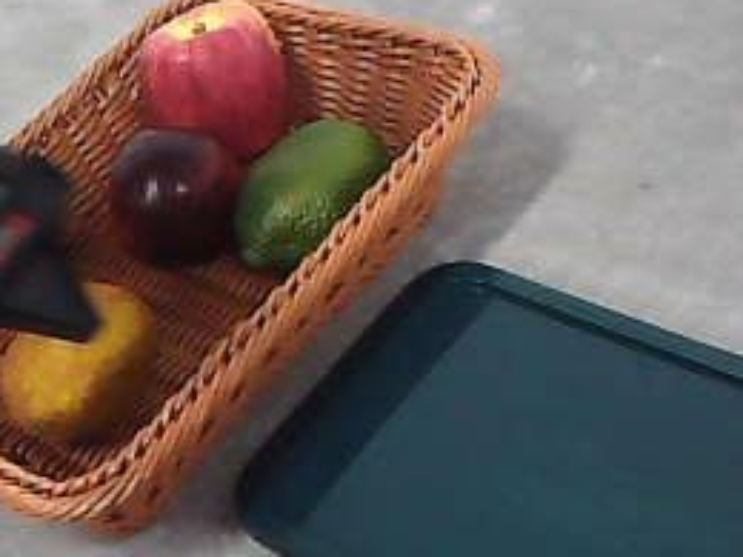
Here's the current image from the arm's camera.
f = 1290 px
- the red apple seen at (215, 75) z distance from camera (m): 0.582
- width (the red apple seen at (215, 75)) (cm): 7.1
